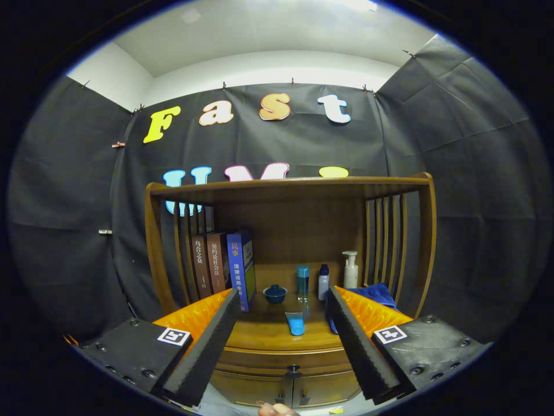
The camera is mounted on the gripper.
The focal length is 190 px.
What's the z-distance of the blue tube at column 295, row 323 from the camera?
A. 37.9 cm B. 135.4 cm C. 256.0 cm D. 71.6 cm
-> A
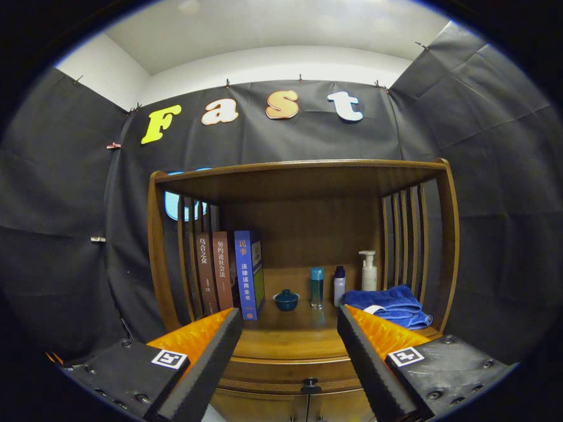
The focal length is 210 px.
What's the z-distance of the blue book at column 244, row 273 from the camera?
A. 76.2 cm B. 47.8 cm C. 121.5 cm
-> B
